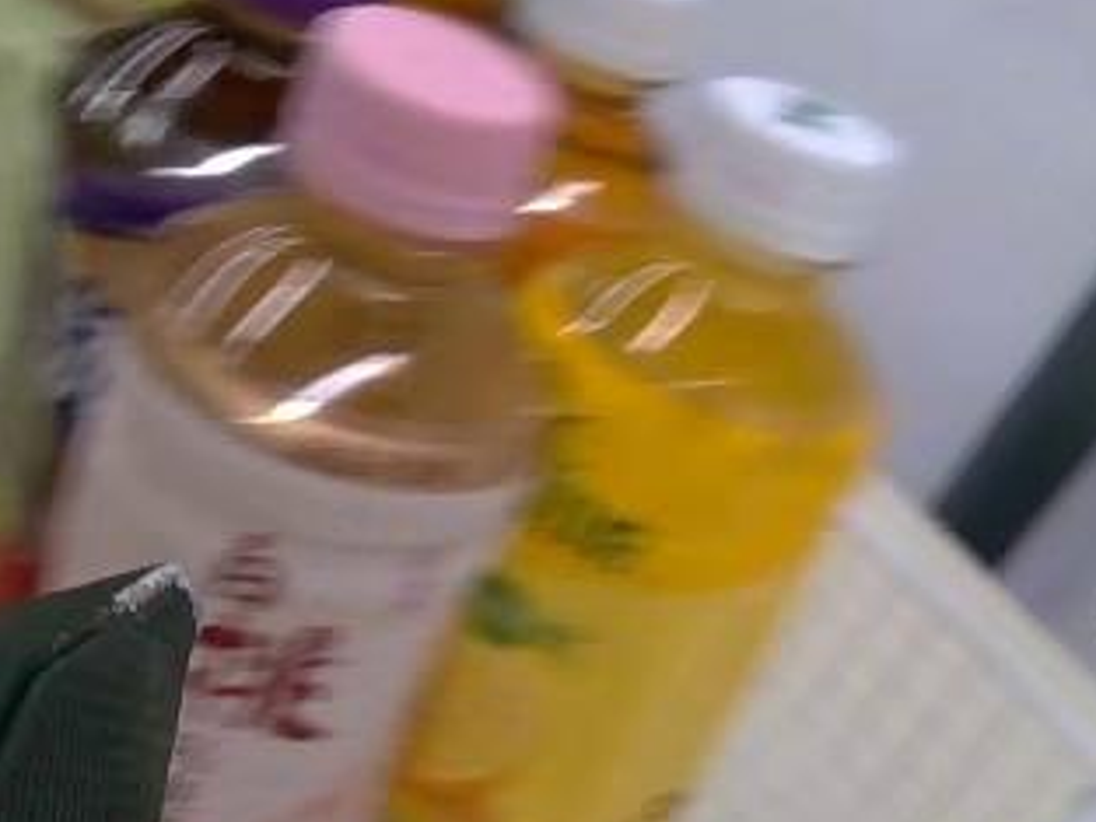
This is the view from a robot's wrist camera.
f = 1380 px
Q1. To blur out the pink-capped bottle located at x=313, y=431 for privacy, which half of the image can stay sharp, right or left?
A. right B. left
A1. A

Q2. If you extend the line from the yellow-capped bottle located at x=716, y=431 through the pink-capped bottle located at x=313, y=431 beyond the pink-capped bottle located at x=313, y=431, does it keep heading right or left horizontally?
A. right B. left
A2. B

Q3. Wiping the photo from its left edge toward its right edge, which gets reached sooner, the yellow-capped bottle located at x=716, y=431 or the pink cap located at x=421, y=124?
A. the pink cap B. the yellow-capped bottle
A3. A

